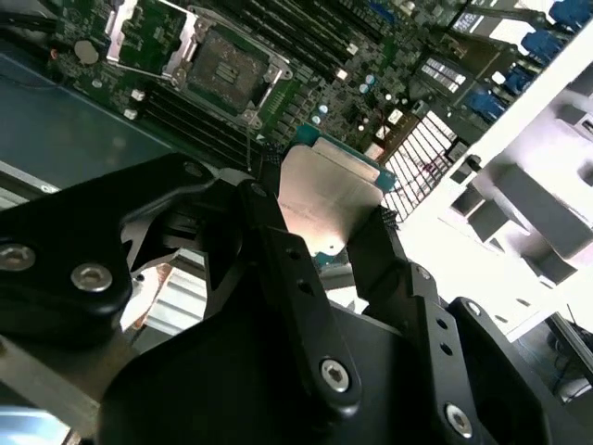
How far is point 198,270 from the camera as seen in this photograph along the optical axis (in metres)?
0.487

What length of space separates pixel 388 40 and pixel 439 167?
5.68 inches

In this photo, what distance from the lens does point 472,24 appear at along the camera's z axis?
1.030 ft

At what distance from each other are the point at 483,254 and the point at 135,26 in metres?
0.460

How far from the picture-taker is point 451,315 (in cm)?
9.9

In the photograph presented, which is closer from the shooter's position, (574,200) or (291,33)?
(291,33)

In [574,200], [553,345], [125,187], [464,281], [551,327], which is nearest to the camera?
[125,187]

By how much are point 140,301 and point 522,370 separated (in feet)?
1.492

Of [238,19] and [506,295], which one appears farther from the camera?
[506,295]

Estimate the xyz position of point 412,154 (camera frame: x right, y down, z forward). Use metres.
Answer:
(0.096, -0.054, 0.299)

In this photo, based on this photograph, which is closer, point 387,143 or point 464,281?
point 387,143

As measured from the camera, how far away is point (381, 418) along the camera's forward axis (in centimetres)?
6.6

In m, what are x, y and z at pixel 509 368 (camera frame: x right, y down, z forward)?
(0.053, 0.036, 0.090)

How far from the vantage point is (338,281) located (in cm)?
28.2

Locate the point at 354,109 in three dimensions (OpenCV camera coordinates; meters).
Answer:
(0.056, -0.105, 0.348)

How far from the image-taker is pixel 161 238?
3.95 inches

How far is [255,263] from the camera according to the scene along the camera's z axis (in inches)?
3.39

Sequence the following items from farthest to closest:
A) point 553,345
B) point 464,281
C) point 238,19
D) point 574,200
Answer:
point 553,345 > point 464,281 > point 574,200 > point 238,19

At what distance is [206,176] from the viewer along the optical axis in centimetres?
10.7

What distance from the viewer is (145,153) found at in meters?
0.342

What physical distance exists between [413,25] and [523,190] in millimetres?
215

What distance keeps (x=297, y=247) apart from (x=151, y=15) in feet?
1.021

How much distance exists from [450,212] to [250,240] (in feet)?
1.284
